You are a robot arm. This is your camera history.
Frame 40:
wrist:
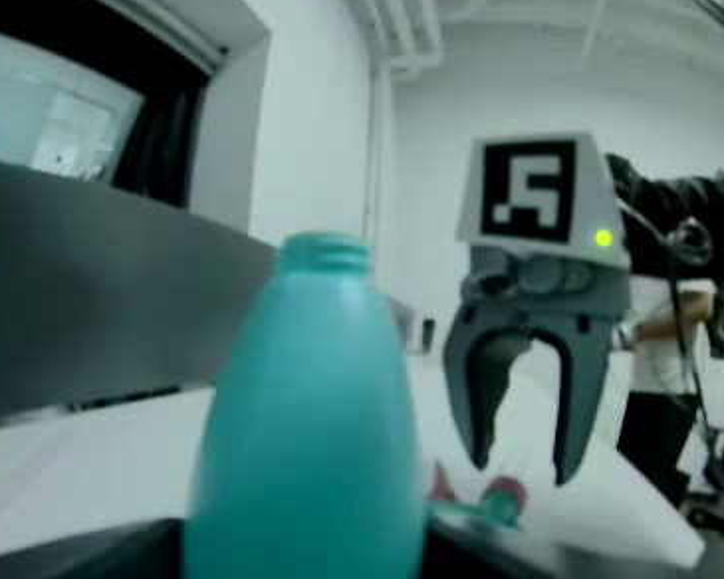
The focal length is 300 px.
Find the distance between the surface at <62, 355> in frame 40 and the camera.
19.9 cm
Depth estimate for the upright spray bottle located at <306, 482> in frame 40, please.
4.6 cm
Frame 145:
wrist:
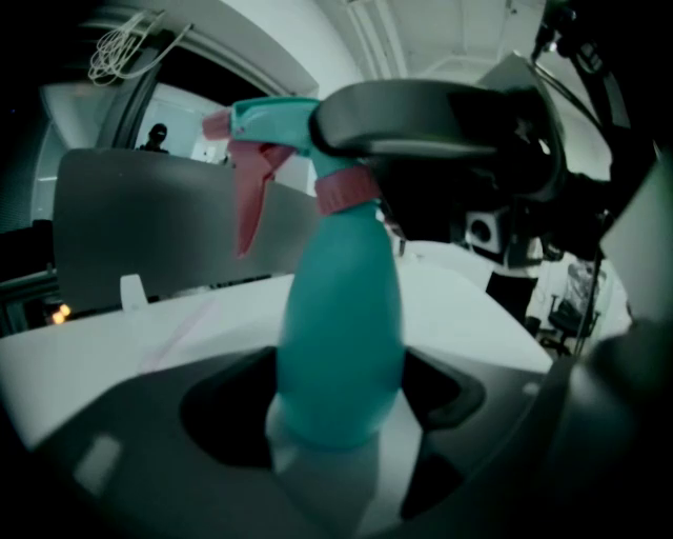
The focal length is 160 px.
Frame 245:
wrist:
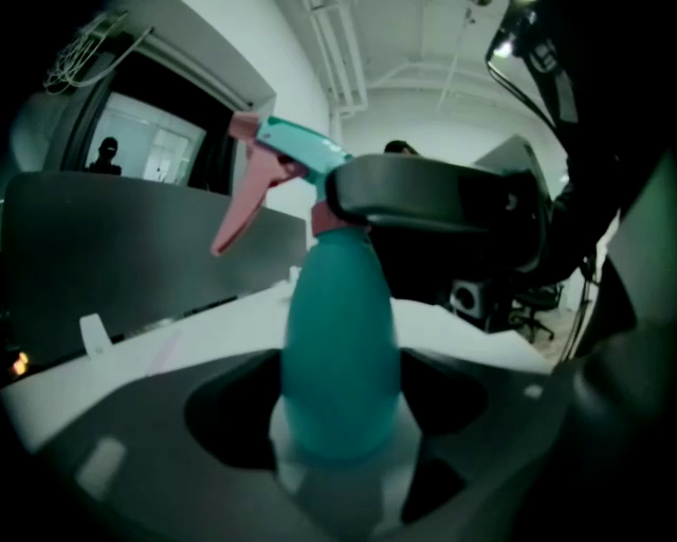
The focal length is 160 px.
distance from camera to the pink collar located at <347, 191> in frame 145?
6.5 cm
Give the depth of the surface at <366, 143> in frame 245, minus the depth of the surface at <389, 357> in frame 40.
165.3 cm
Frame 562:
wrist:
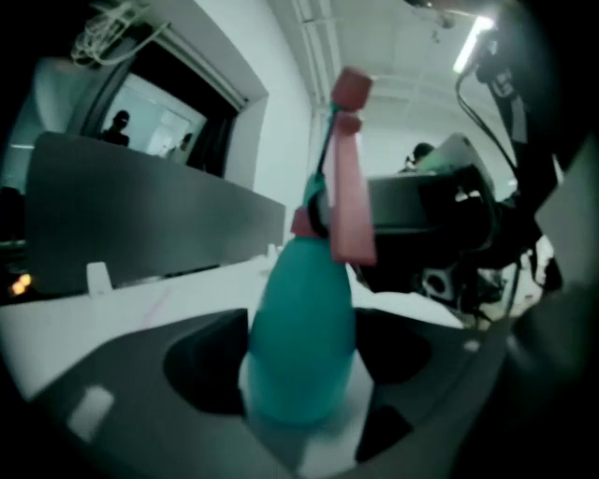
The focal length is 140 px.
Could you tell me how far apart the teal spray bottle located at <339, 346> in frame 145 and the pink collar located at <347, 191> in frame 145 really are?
6.4 cm
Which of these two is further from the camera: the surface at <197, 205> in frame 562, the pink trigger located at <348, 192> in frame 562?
The surface at <197, 205> in frame 562
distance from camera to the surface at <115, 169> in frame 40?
84.0 cm
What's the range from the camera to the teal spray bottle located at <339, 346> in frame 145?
5.5 cm
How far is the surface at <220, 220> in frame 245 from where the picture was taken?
29.2 cm
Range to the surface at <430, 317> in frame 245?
27.0 cm
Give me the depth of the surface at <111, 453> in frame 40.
15.8 cm
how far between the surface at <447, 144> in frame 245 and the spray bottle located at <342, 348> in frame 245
249.3 cm
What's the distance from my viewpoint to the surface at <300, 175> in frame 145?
69.7 cm
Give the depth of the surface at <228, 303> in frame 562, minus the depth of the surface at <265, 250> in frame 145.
-15.9 cm
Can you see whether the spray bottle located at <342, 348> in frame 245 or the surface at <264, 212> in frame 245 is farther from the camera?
The surface at <264, 212> in frame 245
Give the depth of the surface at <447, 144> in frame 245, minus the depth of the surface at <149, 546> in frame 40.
139.4 cm
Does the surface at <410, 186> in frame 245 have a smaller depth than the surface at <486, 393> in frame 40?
Yes
